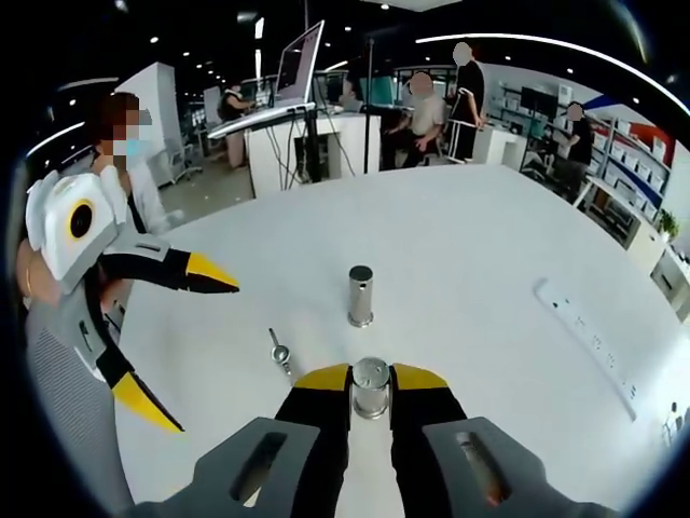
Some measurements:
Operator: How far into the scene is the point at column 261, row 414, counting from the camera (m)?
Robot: Approximately 0.150m.
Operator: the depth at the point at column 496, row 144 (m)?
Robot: Approximately 2.509m.
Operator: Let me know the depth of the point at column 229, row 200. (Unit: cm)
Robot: Approximately 223.2cm.
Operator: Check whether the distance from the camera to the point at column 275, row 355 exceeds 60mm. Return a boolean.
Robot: True
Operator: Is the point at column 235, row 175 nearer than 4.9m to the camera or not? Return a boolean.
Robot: True
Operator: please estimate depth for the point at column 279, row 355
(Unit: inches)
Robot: Approximately 5.2in.
